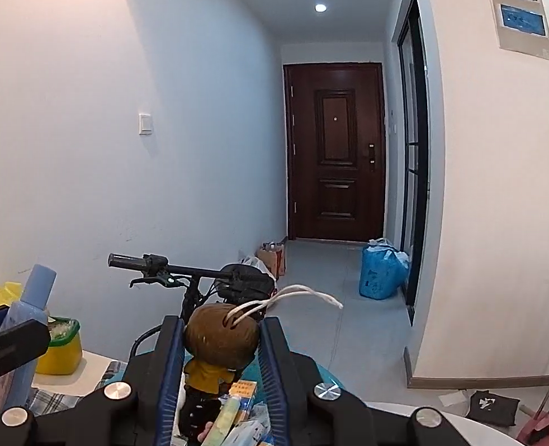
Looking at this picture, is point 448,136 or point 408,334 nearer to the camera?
point 448,136

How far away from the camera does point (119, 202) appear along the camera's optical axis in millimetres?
1226

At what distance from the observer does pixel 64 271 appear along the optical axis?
0.946m

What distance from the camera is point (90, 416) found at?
2.25 inches

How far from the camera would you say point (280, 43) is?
3835 millimetres

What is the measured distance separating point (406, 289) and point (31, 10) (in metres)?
2.815

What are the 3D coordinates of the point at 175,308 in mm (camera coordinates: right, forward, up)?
(-503, 1678, -442)

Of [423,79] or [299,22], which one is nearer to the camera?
[423,79]

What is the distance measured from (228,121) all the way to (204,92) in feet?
1.379

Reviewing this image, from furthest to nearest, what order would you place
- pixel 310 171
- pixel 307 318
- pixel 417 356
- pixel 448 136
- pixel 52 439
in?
pixel 310 171 → pixel 307 318 → pixel 417 356 → pixel 448 136 → pixel 52 439

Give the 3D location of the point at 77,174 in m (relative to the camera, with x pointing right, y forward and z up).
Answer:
(-0.640, 0.991, 0.169)

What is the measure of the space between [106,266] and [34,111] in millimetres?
628

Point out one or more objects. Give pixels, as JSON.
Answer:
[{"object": "white cord", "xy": [265, 302]}]

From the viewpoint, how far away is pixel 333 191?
413.7cm

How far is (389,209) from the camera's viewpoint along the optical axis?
366.1 centimetres

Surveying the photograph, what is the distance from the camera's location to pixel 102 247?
1.134 meters

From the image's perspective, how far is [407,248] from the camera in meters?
2.872

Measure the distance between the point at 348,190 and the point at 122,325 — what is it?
3319mm
